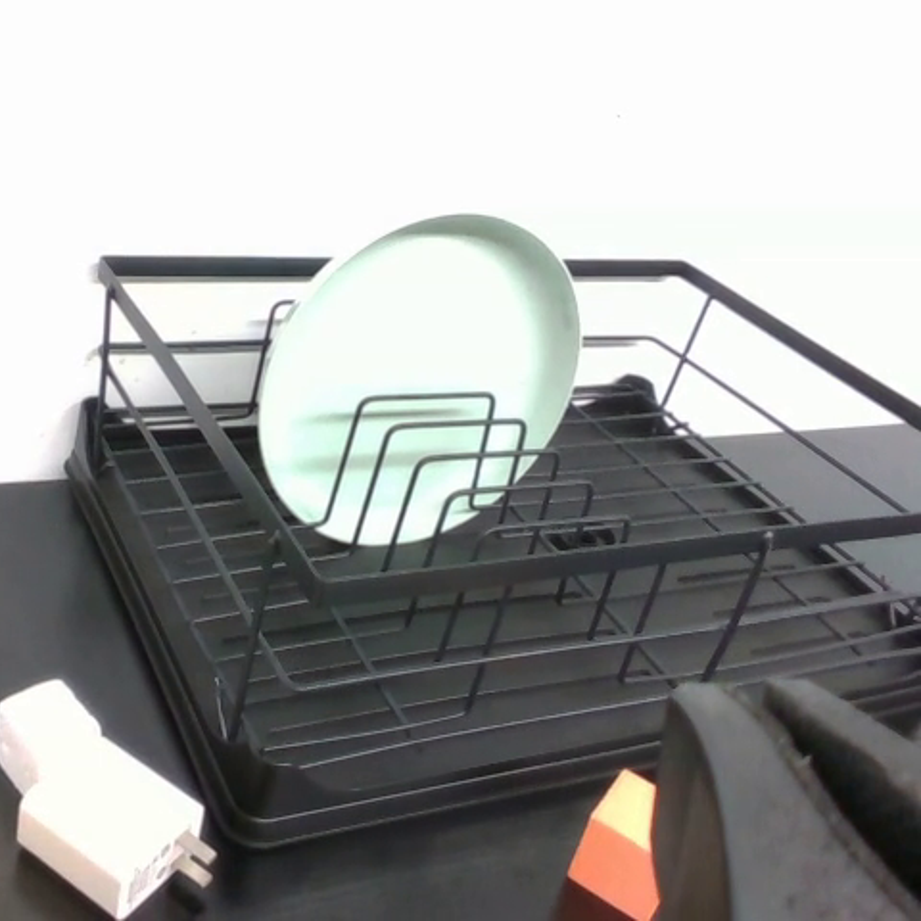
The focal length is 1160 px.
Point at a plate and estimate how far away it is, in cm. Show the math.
Position in the image: (425, 355)
Edge pixels: (306, 523), (529, 232)
Size in the image = √((529 − 306)² + (523 − 232)²) = 367 px
True size ≈ 19.6 cm
Depth = focal length × true size ÷ size in the image = 1160 × 19.6 ÷ 367 = 62.0 cm
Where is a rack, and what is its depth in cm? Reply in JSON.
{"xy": [342, 728], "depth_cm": 54.6}
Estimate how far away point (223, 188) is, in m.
0.656
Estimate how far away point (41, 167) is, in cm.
61.3
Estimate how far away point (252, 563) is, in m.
0.638
